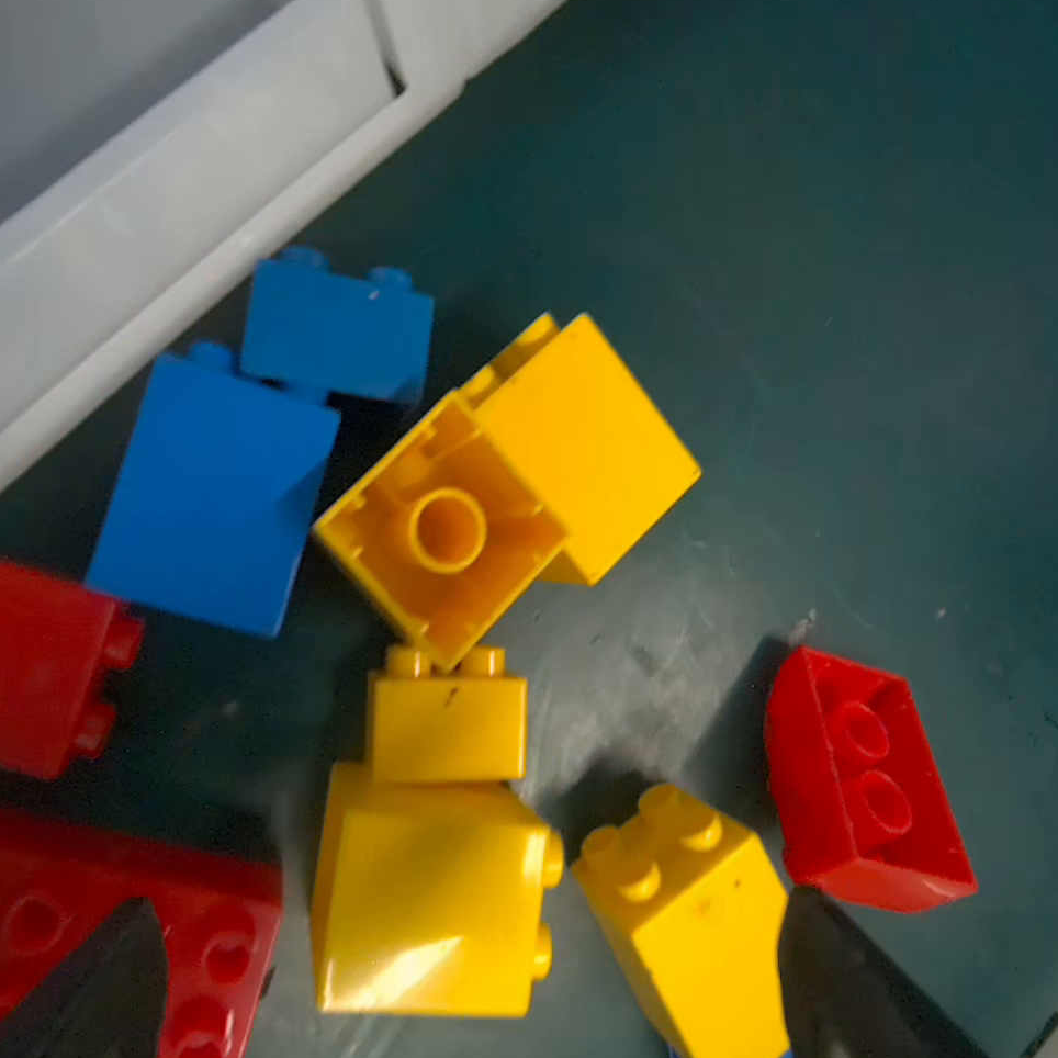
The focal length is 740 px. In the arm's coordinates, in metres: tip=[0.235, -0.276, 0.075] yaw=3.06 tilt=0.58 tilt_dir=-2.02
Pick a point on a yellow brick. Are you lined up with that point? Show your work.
Yellow brick: pixel (427, 932)
Spot straight below the gripper: (415, 812)
Offset right in the image ≈ 0.002 m
Offset up in the image ≈ -0.019 m
Image right, in the arm's axes = (cos(yaw), sin(yaw)) = (cos(3.06), sin(3.06)) = (-0.997, 0.082)
Image up, in the arm's axes = (-sin(yaw), cos(yaw)) = (-0.082, -0.997)
Move = offset right × image right + offset up × image up = 0.002 × (-0.997, 0.082) + (-0.019) × (-0.082, -0.997) = (0.000, 0.019) m
New position = tip + move = (0.235, -0.276) + (0.000, 0.019) = (0.235, -0.257) m
Distance to move = √(0.000² + 0.019²) = 0.019 m
Lined up (within 0.02 m)? 0.019 < 0.02, so yes
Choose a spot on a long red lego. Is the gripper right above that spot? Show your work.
Long red lego: pixel (873, 840)
Spot straight below the gripper: (415, 812)
Offset right in the image ≈ 0.103 m
Offset up in the image ≈ -0.019 m
Image right, in the arm's axes = (cos(yaw), sin(yaw)) = (cos(3.06), sin(3.06)) = (-0.997, 0.082)
Image up, in the arm's axes = (-sin(yaw), cos(yaw)) = (-0.082, -0.997)
Move = offset right × image right + offset up × image up = 0.103 × (-0.997, 0.082) + (-0.019) × (-0.082, -0.997) = (-0.101, 0.027) m
New position = tip + move = (0.235, -0.276) + (-0.101, 0.027) = (0.134, -0.249) m
Distance to move = √((-0.101)² + 0.027²) = 0.105 m
Lined up (within 0.02 m)? 0.105 ≥ 0.02, so no
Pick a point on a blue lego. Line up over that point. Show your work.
Blue lego: pixel (207, 520)
Spot straight below the gripper: (415, 812)
Offset right in the image ≈ -0.036 m
Offset up in the image ≈ 0.047 m
Image right, in the arm's axes = (cos(yaw), sin(yaw)) = (cos(3.06), sin(3.06)) = (-0.997, 0.082)
Image up, in the arm's axes = (-sin(yaw), cos(yaw)) = (-0.082, -0.997)
Move = offset right × image right + offset up × image up = -0.036 × (-0.997, 0.082) + 0.047 × (-0.082, -0.997) = (0.032, -0.050) m
New position = tip + move = (0.235, -0.276) + (0.032, -0.050) = (0.267, -0.326) m
Distance to move = √(0.032² + (-0.050)²) = 0.059 m
Lined up before the move (within 0.02 m)? 0.059 ≥ 0.02, so no
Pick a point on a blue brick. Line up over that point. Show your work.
Blue brick: pixel (339, 333)
Spot straight below the gripper: (415, 812)
Offset right in the image ≈ -0.013 m
Offset up in the image ≈ 0.078 m
Image right, in the arm's axes = (cos(yaw), sin(yaw)) = (cos(3.06), sin(3.06)) = (-0.997, 0.082)
Image up, in the arm's axes = (-sin(yaw), cos(yaw)) = (-0.082, -0.997)
Move = offset right × image right + offset up × image up = -0.013 × (-0.997, 0.082) + 0.078 × (-0.082, -0.997) = (0.007, -0.079) m
New position = tip + move = (0.235, -0.276) + (0.007, -0.079) = (0.242, -0.355) m
Distance to move = √(0.007² + (-0.079)²) = 0.079 m
Lined up before the move (within 0.02 m)? 0.079 ≥ 0.02, so no
